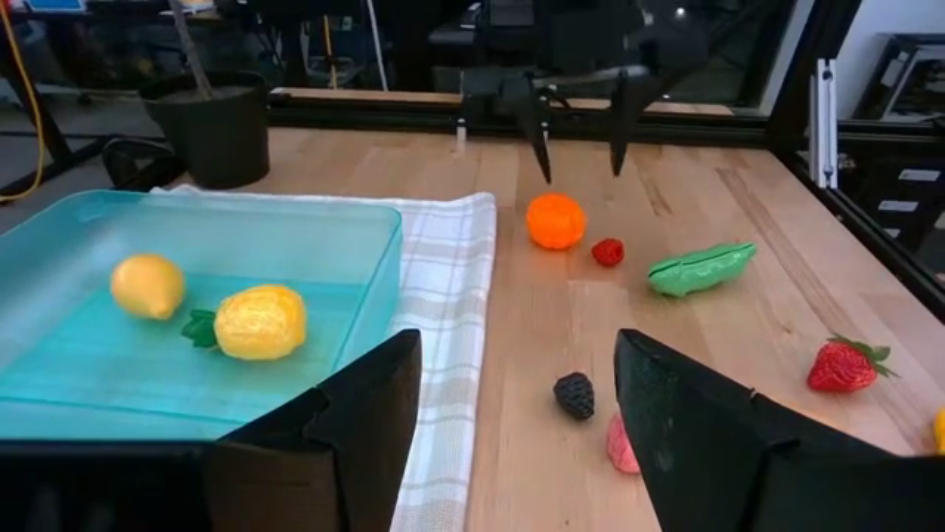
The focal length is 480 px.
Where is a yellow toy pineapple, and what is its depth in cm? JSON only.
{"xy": [254, 327], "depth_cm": 28.3}
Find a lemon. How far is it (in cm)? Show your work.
Position in the image: (145, 275)
Edges: (147, 254), (147, 318)
Size in the image = 318 - 254 = 64 px
Physical size ≈ 4.5 cm
Distance from the camera = focal length · physical size / size in the image = 480 · 4.5 / 64 = 33.8 cm
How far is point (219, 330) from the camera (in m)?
0.286
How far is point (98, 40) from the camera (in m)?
3.116
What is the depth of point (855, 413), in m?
0.289
